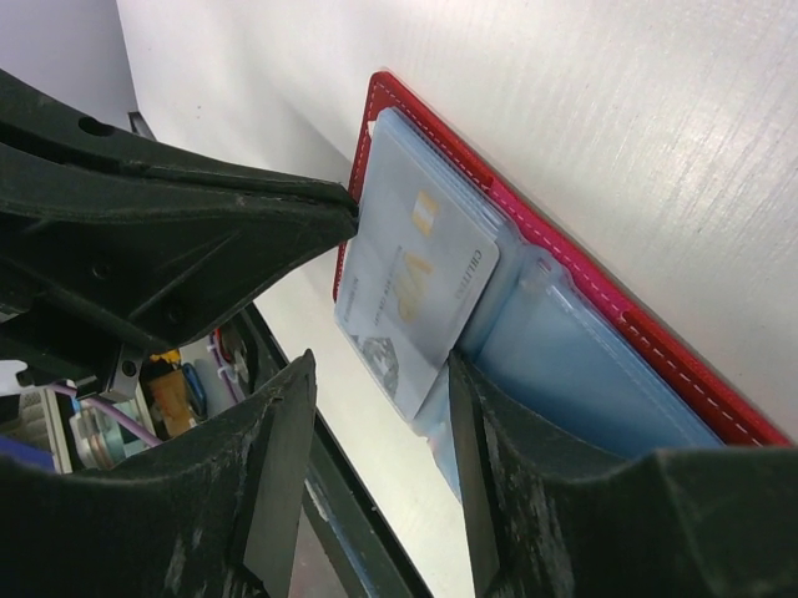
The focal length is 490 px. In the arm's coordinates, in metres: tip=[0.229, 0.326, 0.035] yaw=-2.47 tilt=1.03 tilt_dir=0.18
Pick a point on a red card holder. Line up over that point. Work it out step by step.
Red card holder: at (738, 424)
Going straight down, the gripper lands at: (417, 352)
Gap right in the picture ≈ 0.085 m
Gap up in the picture ≈ 0.025 m, after correcting for the viewing angle (in raw pixels, the point is below the landing spot)
Picture right, in the arm's axes = (cos(yaw), sin(yaw)) = (cos(-2.47), sin(-2.47)) = (-0.783, -0.622)
Picture up, in the arm's axes = (-sin(yaw), cos(yaw)) = (0.622, -0.783)
Move = gap right × picture right + gap up × picture up = 0.085 × (-0.783, -0.622) + 0.025 × (0.622, -0.783) = (-0.051, -0.072) m
Goal = tip + move = (0.229, 0.326) + (-0.051, -0.072) = (0.178, 0.254) m
Length of the move = √((-0.051)² + (-0.072)²) = 0.088 m
Already lined up (within 0.02 m)? 0.088 ≥ 0.02, so no
